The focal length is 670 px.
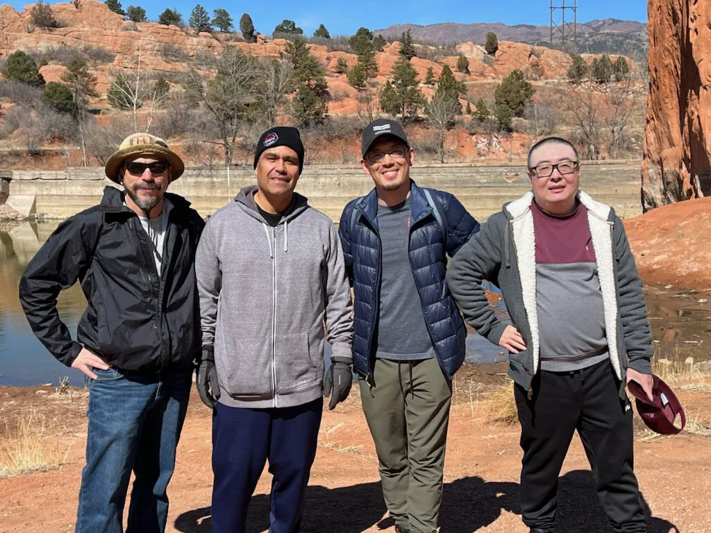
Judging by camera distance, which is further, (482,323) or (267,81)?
(267,81)

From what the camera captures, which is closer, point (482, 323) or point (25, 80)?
point (482, 323)

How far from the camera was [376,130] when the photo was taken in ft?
10.7

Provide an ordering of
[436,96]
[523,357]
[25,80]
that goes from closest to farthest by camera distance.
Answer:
[523,357], [436,96], [25,80]

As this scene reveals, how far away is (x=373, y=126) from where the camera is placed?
333 centimetres

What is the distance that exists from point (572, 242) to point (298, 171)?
126 centimetres

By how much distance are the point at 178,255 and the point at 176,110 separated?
48.9 meters

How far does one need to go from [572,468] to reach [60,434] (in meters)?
4.86

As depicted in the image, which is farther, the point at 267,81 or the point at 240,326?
the point at 267,81

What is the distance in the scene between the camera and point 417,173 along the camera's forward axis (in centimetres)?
3036

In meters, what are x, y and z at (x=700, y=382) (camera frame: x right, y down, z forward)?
(3.49, 1.17, 6.76)

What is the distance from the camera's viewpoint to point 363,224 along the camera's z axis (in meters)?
3.33

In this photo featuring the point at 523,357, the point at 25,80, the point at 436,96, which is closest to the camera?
the point at 523,357

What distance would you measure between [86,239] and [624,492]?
2.59 m

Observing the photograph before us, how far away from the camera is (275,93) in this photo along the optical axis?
45.5 m

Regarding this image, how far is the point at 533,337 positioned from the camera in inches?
112

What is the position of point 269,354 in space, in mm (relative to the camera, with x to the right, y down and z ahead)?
(-373, 379, 2881)

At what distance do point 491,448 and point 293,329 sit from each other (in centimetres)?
310

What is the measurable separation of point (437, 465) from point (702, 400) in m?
3.85

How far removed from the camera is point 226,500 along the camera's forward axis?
2.96 m

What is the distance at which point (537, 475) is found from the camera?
9.89 feet

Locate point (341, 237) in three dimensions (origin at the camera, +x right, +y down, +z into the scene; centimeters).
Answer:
(-7, -15, 347)

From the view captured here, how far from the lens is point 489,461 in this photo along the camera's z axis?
16.3 feet
